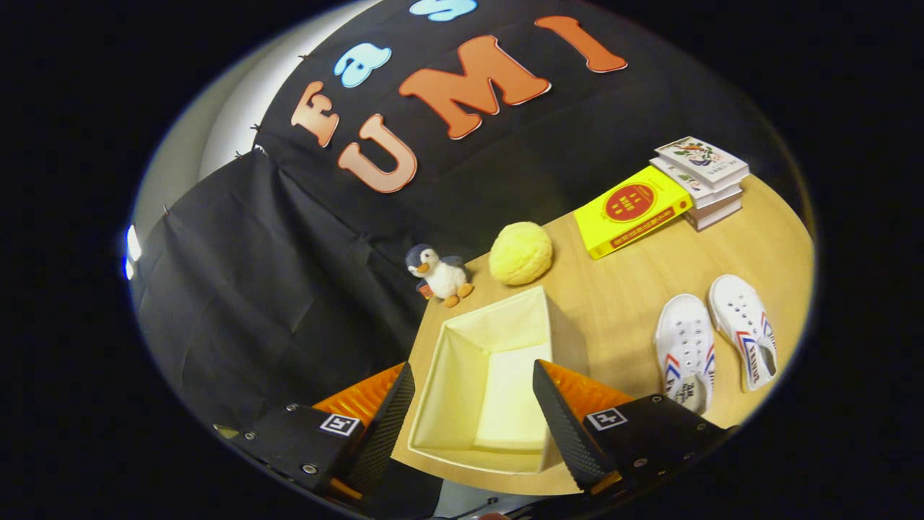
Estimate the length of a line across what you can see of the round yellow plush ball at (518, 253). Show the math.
True size ≈ 14.5 cm
Edge pixels: (490, 253), (551, 253)
Apparent size = 551 - 490 = 61 px
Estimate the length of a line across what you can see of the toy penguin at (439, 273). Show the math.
True size ≈ 23.2 cm
Edge pixels: (406, 254), (470, 291)
Apparent size = sqrt((470 - 406)^2 + (291 - 254)^2) = 74 px
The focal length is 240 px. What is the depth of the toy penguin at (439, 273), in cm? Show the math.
Depth = focal length * true size / apparent size = 240 * 23.2 / 74 = 75.2 cm
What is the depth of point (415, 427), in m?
0.253
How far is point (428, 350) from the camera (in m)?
0.671
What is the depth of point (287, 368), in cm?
61.9
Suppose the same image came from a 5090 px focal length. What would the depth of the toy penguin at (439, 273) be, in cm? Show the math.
Depth = focal length * true size / apparent size = 5090 * 23.2 / 74 = 1595.8 cm
